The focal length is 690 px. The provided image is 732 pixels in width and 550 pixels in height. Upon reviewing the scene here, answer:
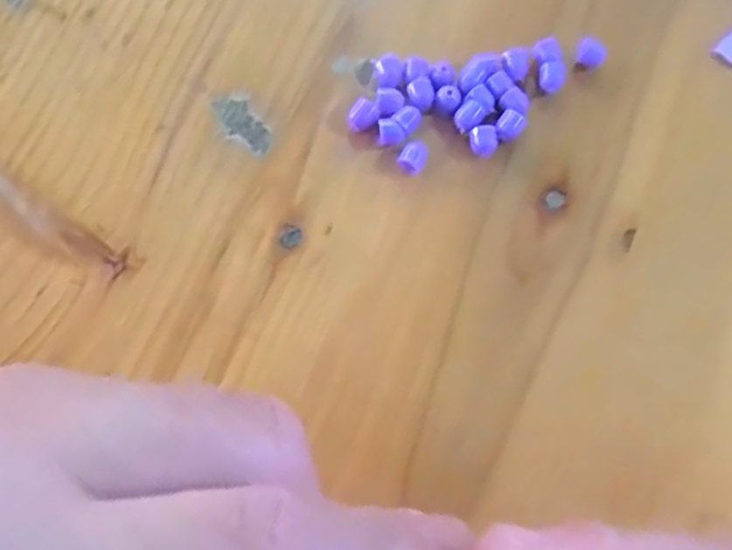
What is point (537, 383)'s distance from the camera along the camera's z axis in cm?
20.6

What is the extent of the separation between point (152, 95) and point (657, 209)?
0.546 ft

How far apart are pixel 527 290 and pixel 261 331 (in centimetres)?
8.2

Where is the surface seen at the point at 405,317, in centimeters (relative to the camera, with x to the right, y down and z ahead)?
(1.2, 1.3, 21.0)

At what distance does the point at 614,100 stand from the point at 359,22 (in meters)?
0.089

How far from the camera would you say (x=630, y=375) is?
8.16 inches

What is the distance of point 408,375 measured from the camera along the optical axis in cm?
20.6

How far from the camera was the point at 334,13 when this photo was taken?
23.4cm

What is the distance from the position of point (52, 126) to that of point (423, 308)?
0.133 m

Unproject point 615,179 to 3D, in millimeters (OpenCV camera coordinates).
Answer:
(80, -31, 221)

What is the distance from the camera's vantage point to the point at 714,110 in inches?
9.01

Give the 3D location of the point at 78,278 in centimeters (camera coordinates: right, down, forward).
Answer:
(-8.7, 0.1, 20.9)

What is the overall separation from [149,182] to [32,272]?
0.044 metres

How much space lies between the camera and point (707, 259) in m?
0.216

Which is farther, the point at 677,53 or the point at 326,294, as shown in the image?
the point at 677,53

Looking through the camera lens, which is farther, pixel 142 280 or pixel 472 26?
pixel 472 26

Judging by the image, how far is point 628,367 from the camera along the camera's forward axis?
20.8cm

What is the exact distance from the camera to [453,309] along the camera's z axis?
21.1 centimetres

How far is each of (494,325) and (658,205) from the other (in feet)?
0.217

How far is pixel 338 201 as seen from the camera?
21.8 centimetres
